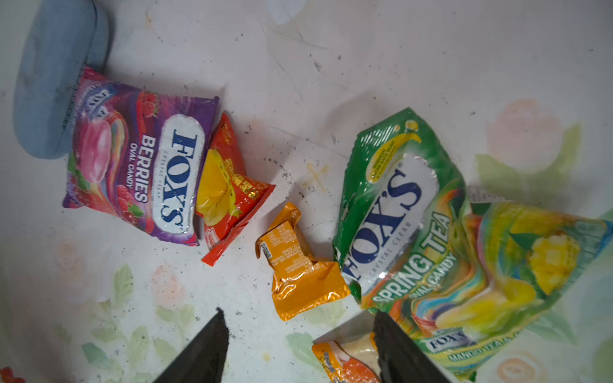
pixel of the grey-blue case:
[49, 83]
